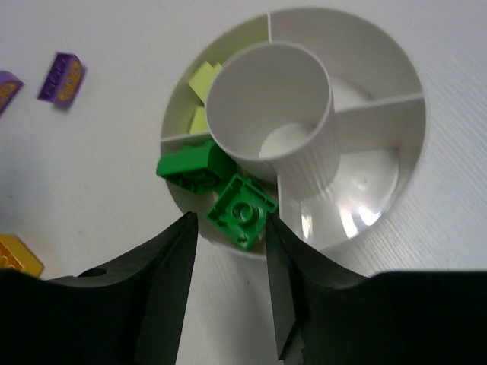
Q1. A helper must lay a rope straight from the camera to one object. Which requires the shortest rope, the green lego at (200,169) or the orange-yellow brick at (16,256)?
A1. the green lego

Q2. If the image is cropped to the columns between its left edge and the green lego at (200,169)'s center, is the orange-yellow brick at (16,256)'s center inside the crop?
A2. yes

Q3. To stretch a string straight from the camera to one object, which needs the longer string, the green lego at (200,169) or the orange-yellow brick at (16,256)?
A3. the orange-yellow brick

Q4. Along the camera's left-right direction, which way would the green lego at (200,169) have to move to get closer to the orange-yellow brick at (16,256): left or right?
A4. left

